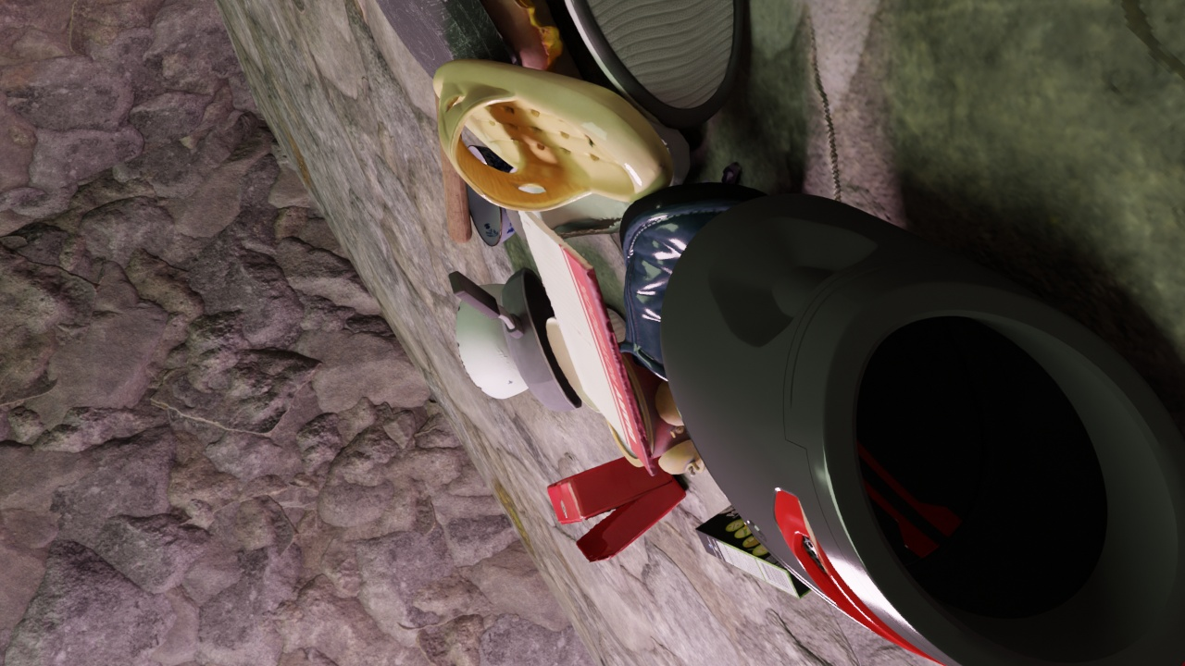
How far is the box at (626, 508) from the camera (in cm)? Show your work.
Opposite edges: (580, 549), (677, 476)
Physical size parallel to the image plane ≈ 14.7 cm
Size in pixels = √((677 − 580)² + (549 − 476)²) = 121 px
Focal length ≈ 850 px
Distance = focal length × physical size ÷ size in pixels = 850 × 14.7 ÷ 121 = 103.3 cm
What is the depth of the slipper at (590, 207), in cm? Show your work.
Opposite edges: (520, 236), (681, 133)
Physical size parallel to the image plane ≈ 15.4 cm
Size in pixels = √((681 − 520)² + (236 − 133)²) = 191 px
Distance = focal length × physical size ÷ size in pixels = 850 × 15.4 ÷ 191 = 68.5 cm
